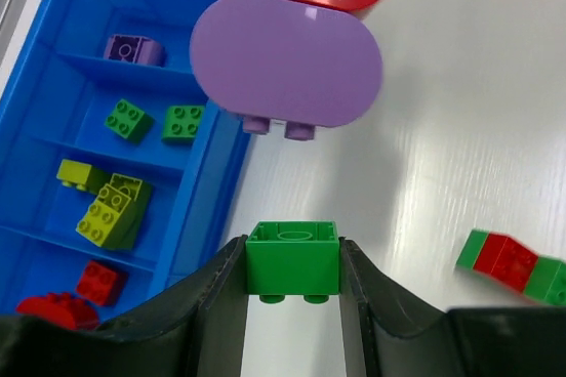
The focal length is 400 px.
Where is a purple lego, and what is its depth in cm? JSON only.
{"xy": [134, 49], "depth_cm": 40.3}
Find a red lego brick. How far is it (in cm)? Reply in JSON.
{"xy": [99, 285], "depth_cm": 35.2}
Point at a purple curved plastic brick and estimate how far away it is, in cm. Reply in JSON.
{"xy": [298, 65], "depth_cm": 13.1}
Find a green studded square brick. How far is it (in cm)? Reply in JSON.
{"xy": [127, 121], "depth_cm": 38.3}
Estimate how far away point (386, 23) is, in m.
0.383
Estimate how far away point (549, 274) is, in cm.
27.2
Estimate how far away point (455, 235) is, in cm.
33.0
